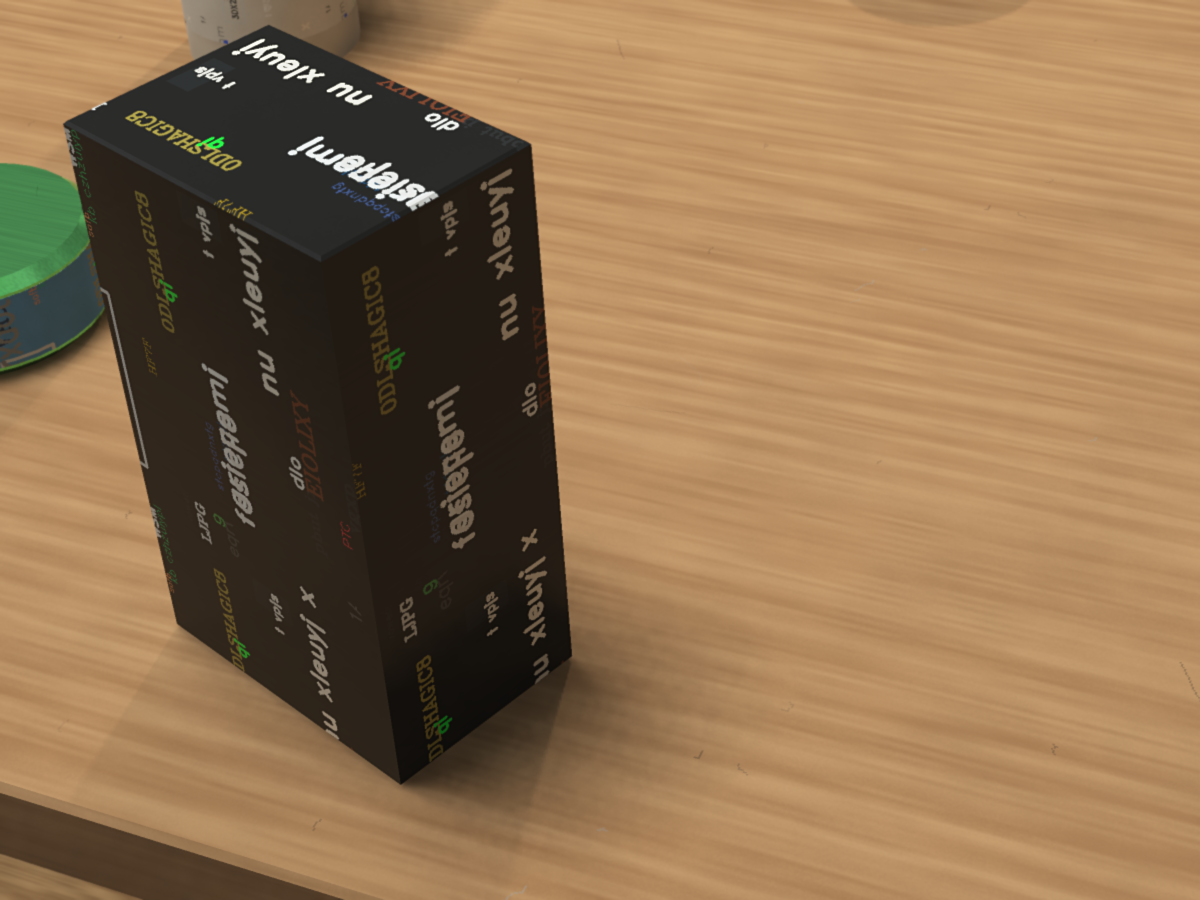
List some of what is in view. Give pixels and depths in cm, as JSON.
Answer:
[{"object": "box", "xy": [336, 385], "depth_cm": 48.4}]

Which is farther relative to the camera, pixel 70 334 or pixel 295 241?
pixel 70 334

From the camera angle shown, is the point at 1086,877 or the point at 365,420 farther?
the point at 1086,877

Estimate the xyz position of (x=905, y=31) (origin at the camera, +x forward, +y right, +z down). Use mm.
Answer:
(866, 119, -164)

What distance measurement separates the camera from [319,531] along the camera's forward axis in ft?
1.719

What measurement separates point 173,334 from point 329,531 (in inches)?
2.39

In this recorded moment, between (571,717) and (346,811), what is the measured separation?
6.4cm

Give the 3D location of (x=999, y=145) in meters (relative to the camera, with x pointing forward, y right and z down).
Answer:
(0.794, 0.143, -0.109)

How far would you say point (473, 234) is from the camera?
0.495 m

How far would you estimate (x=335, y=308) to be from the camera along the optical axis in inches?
18.59

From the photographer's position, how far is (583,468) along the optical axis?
0.659 meters

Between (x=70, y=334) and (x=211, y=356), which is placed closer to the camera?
(x=211, y=356)

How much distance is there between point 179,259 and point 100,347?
0.225m

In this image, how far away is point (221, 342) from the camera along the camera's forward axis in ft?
1.682

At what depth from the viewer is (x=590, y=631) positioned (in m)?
0.603

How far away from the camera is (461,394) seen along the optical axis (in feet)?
1.690

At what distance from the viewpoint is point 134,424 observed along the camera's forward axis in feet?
1.865

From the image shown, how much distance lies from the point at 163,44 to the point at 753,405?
340 mm
